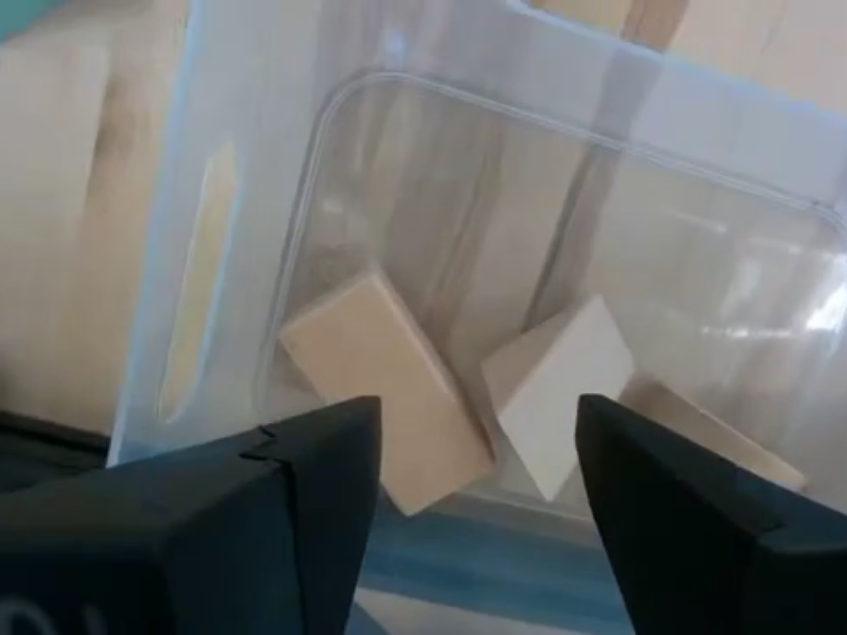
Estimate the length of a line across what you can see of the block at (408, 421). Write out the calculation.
Physical span ≈ 6.6 cm
Edge pixels: (325, 297), (454, 491)
Apparent span = √((454 − 325)² + (491 − 297)²) = 233 px
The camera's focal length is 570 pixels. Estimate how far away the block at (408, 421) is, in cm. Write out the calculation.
Distance = focal length × physical span ÷ apparent span = 570 × 6.6 ÷ 233 = 16.1 cm
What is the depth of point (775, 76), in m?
0.17
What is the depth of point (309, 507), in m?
0.07
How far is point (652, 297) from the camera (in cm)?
18.2
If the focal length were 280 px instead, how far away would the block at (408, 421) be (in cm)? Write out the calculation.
Distance = focal length × physical span ÷ apparent span = 280 × 6.6 ÷ 233 = 7.9 cm
